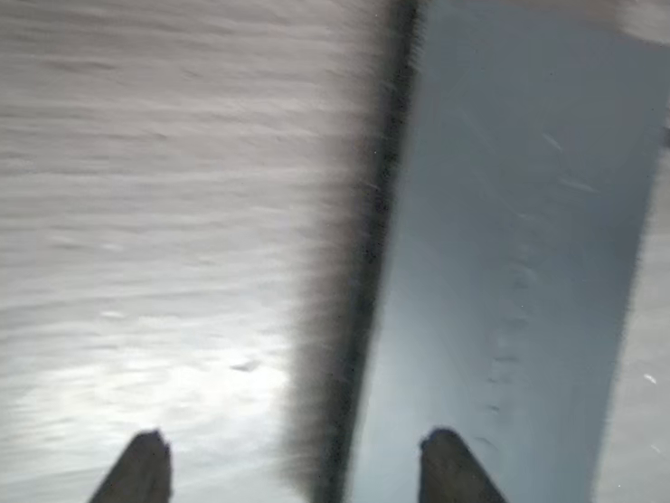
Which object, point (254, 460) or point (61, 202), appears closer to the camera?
point (61, 202)

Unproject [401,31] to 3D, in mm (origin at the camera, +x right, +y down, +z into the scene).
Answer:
(21, -64, 182)

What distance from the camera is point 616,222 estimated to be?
210 millimetres

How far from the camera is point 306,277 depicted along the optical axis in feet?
0.63

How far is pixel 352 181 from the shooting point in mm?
190

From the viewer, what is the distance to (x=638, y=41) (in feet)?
0.63

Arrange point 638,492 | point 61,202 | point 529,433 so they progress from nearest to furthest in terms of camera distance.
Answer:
1. point 61,202
2. point 529,433
3. point 638,492

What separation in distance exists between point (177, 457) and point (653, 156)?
176 mm

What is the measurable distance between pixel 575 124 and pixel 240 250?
10.8cm

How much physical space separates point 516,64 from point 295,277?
0.289ft

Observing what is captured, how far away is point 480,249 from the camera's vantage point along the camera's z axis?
0.19 m

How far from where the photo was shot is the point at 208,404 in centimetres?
19.0

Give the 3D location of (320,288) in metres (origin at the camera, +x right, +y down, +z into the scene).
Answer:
(-0.005, 0.009, 0.196)

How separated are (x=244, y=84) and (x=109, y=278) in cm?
6.2

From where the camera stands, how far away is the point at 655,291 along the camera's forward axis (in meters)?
0.27

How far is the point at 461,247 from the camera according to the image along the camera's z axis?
184 millimetres

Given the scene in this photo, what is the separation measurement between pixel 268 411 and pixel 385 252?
63 millimetres

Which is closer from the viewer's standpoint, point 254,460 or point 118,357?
point 118,357

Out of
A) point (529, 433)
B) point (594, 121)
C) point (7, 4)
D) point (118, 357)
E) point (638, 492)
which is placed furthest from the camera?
point (638, 492)

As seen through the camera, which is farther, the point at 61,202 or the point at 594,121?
the point at 594,121

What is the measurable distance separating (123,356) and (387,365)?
2.94 inches

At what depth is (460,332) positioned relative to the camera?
19.4 centimetres

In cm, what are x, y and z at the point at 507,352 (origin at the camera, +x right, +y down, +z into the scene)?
(5.4, 2.7, 20.6)
